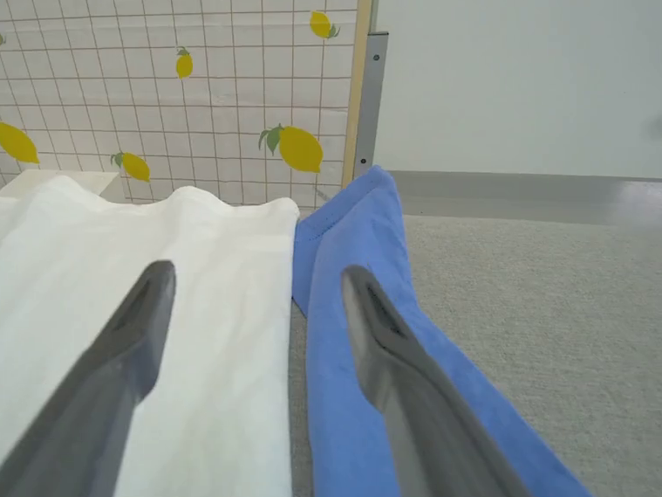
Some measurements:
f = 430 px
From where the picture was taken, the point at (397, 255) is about twenty-five centimetres away.
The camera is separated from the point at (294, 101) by seventy-five centimetres.
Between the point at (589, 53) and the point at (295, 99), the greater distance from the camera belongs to the point at (589, 53).
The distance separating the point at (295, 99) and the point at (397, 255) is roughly fifty-seven centimetres.
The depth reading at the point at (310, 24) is sixty-eight centimetres.
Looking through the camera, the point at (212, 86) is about seventy-three centimetres away.
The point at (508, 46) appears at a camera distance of eighty-eight centimetres.
